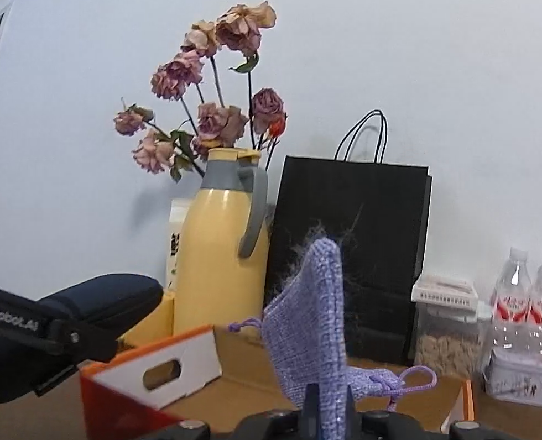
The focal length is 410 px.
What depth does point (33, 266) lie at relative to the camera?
1.228 metres

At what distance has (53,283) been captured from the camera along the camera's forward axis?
1.170m

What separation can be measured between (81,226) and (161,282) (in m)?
0.356

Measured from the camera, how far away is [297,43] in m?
0.824

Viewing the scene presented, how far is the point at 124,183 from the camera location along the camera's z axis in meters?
1.027

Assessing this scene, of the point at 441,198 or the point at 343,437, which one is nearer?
the point at 343,437

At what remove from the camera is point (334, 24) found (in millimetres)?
789

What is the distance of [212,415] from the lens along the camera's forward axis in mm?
410

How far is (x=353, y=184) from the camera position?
2.133 ft

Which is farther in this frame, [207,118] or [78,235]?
[78,235]

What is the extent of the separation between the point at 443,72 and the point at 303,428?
29.47 inches

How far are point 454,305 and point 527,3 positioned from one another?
2.022ft

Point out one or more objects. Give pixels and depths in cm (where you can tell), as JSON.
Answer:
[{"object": "purple knitted pouch", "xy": [314, 318]}, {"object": "red cardboard box", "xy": [150, 385], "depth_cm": 40.6}]

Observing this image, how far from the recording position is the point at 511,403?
474mm

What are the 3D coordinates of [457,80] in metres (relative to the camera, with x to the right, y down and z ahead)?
(0.329, -0.272, 0.676)

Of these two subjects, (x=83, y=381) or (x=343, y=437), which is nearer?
(x=343, y=437)

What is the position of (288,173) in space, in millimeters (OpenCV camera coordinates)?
(30, -81, 706)

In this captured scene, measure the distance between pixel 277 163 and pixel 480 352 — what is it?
518mm
